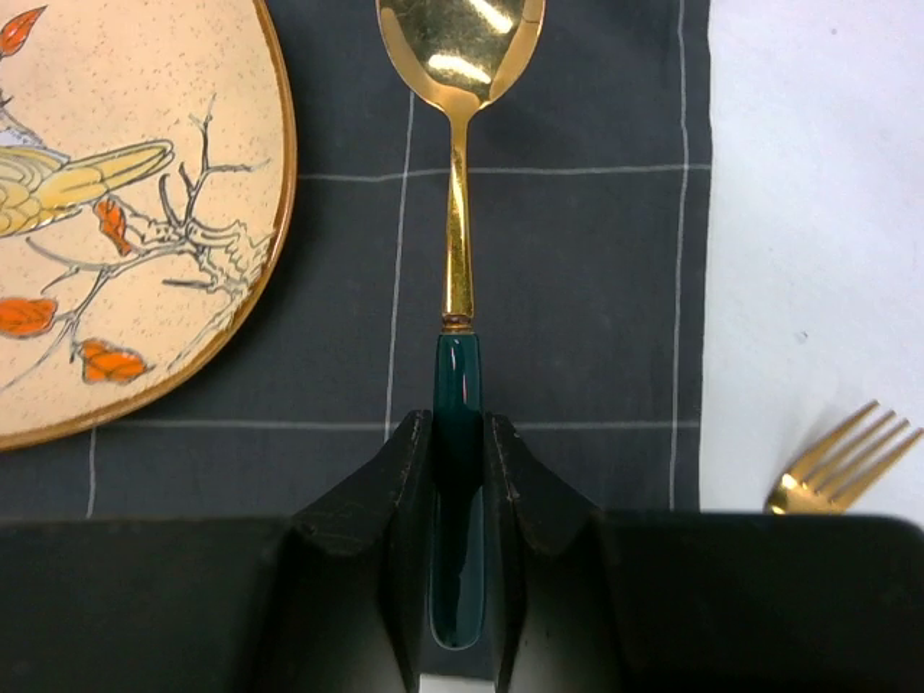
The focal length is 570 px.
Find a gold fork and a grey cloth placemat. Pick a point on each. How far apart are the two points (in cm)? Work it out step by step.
Gold fork: pixel (832, 475), depth ≈ 19.2 cm
Grey cloth placemat: pixel (592, 158), depth ≈ 20.2 cm
Gap across the image ≈ 13.7 cm
Depth gap = 20.2 − 19.2 = 1.0 cm
Total distance = √(gap across the image² + depth gap²) = √(13.7² + 1.0²) = 13.7 cm
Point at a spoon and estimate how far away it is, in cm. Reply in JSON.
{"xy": [459, 51], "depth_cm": 13.5}
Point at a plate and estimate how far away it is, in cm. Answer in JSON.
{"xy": [149, 121], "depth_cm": 19.5}
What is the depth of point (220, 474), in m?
0.190
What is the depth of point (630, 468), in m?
0.192
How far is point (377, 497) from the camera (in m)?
0.088
